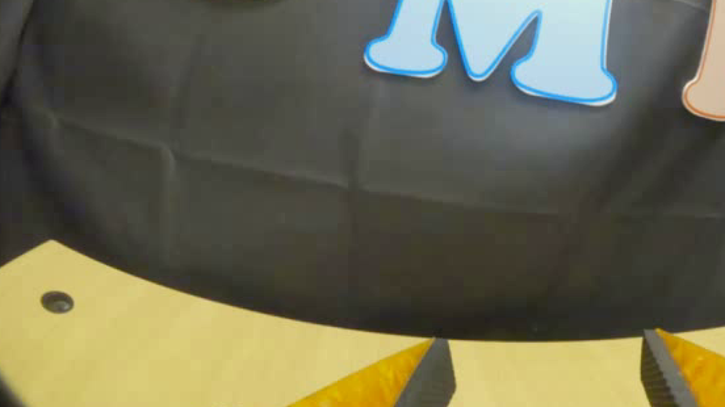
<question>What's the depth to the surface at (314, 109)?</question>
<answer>Around 26.1 inches</answer>
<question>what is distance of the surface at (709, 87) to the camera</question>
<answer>Around 21.0 inches</answer>
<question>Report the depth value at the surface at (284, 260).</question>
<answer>Around 27.9 inches</answer>
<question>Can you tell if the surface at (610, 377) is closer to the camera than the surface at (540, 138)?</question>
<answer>Yep</answer>
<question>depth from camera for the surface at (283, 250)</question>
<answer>Around 27.7 inches</answer>
